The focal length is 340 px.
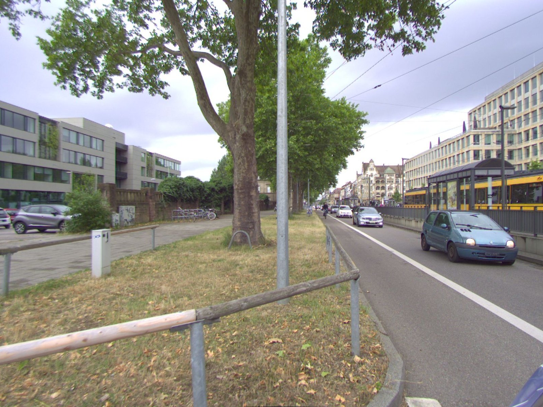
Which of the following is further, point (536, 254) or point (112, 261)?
point (536, 254)

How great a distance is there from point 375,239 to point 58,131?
2586 inches

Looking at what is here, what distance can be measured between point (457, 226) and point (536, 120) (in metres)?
87.9

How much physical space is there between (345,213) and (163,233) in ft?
93.9

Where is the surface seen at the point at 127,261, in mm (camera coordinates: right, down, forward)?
(-3522, 1361, 8367)

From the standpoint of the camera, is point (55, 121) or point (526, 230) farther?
point (55, 121)

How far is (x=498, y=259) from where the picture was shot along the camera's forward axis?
858 centimetres

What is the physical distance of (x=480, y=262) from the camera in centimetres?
905

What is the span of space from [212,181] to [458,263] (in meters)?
35.0

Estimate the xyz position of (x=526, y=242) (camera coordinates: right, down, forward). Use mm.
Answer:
(8264, 1218, 10692)

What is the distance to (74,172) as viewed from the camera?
66073 millimetres

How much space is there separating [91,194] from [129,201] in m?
3.82

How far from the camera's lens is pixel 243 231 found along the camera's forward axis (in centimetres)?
1012

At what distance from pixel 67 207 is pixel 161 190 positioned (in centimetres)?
1029

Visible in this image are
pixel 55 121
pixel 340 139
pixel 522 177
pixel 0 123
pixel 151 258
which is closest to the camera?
pixel 151 258

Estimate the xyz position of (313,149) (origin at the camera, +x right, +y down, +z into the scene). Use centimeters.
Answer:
(377, -468, 3011)

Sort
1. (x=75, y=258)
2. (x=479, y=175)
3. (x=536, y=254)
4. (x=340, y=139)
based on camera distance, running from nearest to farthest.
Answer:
(x=75, y=258)
(x=536, y=254)
(x=479, y=175)
(x=340, y=139)

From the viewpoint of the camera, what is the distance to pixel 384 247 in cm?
1205

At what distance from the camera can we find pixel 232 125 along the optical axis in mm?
10590

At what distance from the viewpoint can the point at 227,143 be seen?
10.7 meters

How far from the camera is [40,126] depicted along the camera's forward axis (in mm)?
58646

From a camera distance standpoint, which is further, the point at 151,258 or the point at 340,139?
the point at 340,139

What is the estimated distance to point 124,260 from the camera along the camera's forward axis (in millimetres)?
8433
